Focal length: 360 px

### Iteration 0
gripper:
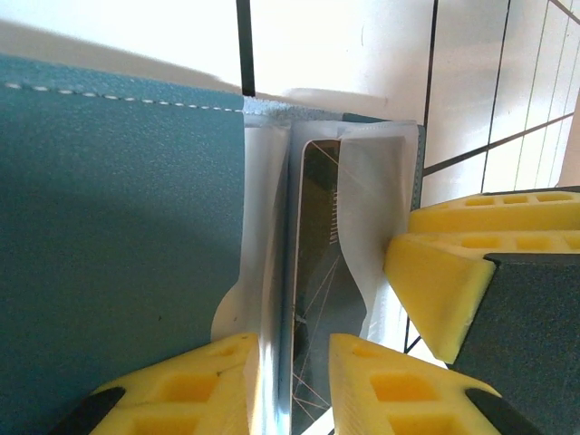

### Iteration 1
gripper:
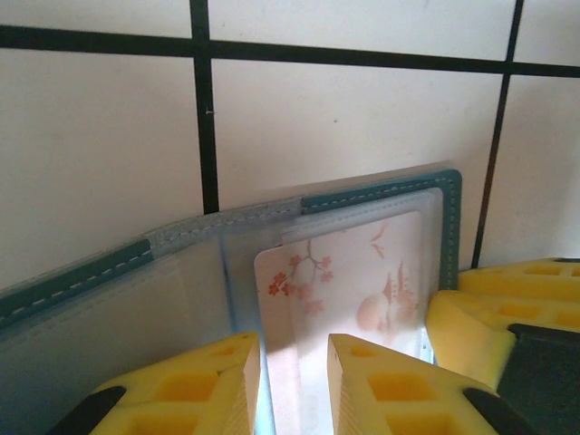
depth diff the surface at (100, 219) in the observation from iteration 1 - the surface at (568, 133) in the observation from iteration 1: -2 in
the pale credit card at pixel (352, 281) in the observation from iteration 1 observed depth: 4 in
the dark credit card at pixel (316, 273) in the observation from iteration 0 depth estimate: 4 in
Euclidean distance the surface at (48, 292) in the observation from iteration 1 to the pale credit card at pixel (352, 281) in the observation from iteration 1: 3 in
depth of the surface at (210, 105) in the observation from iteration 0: 3 in
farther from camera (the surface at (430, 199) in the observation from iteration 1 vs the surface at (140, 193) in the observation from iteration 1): The surface at (430, 199) in the observation from iteration 1
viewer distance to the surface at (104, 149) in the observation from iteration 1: 3 in
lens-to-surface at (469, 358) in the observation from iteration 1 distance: 4 in
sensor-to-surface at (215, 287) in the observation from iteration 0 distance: 3 in
